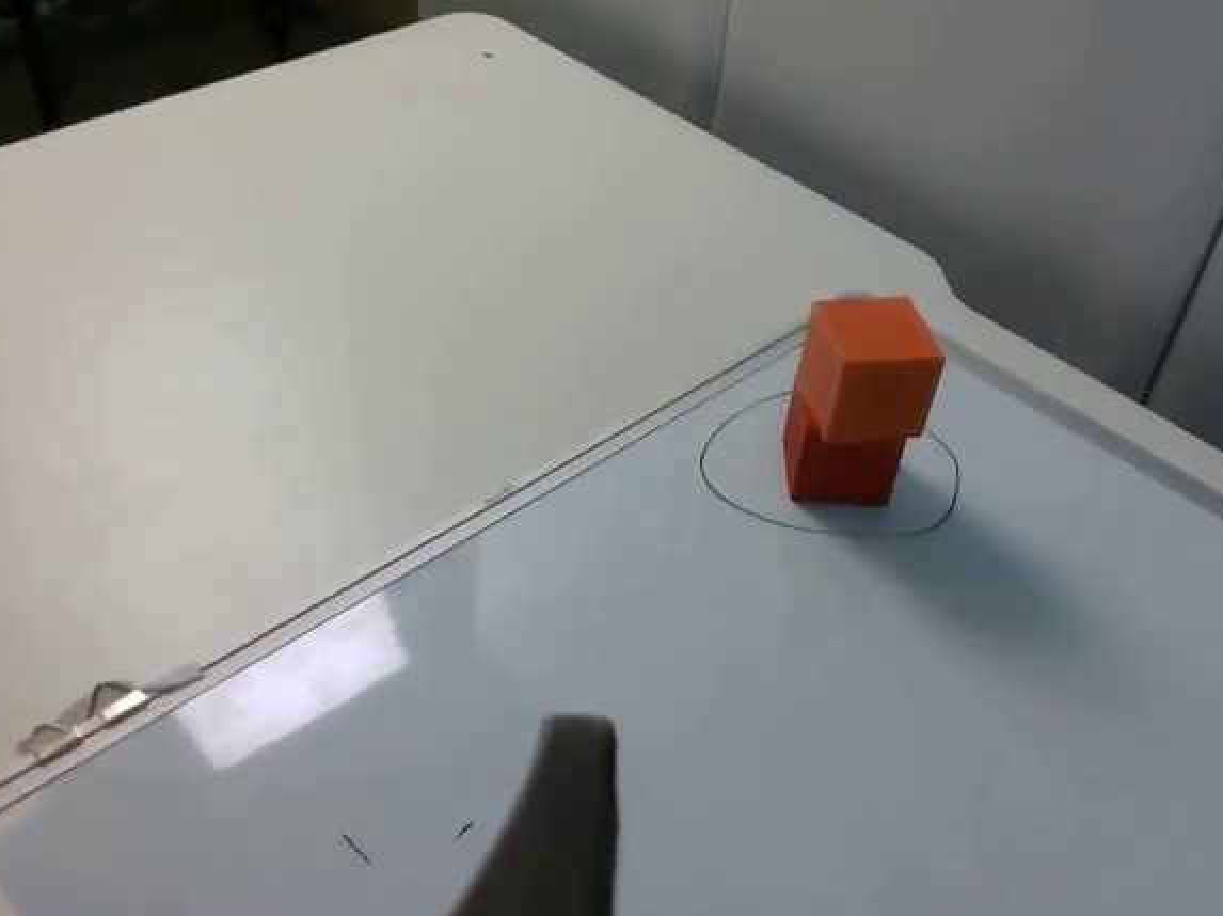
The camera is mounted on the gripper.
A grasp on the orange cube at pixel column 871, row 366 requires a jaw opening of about 0.070 m.
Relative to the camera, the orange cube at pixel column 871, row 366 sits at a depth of 0.597 m.
